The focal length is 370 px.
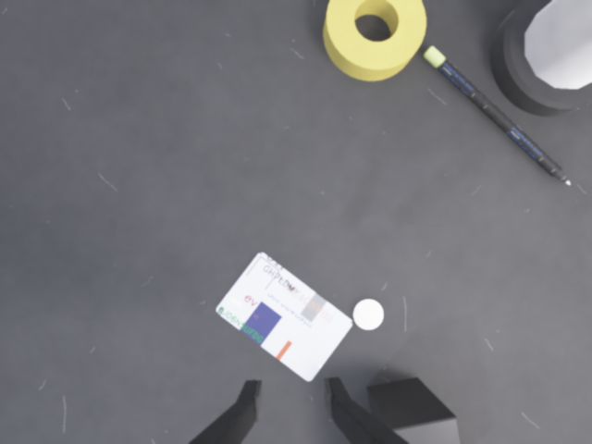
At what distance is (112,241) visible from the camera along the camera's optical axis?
26.3 cm

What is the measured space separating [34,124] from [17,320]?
14.0 cm

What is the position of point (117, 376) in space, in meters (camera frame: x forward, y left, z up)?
(0.260, 0.126, -0.109)

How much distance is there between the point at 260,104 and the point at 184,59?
6.4 cm

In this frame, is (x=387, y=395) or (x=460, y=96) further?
(x=460, y=96)

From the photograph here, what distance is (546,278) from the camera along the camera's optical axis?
278 millimetres

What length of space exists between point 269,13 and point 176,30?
0.231ft

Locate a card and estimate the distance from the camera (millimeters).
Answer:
(284, 316), 266 millimeters

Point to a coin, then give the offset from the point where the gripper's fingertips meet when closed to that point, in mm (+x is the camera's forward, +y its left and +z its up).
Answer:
(368,314), offset (100, -54, 10)

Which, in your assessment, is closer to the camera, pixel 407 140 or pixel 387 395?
pixel 387 395

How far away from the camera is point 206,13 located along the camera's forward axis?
273 millimetres

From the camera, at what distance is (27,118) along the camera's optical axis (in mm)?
264

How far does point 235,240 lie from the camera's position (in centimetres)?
26.8

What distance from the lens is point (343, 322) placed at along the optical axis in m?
0.27

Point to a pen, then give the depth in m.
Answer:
[495, 114], 0.272 m

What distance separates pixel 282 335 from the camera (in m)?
0.27

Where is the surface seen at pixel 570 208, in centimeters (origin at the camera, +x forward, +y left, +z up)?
(28.1, -21.0, 1.0)

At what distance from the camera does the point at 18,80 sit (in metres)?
0.27

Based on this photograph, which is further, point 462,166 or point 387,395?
point 462,166

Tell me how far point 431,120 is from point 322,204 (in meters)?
0.10
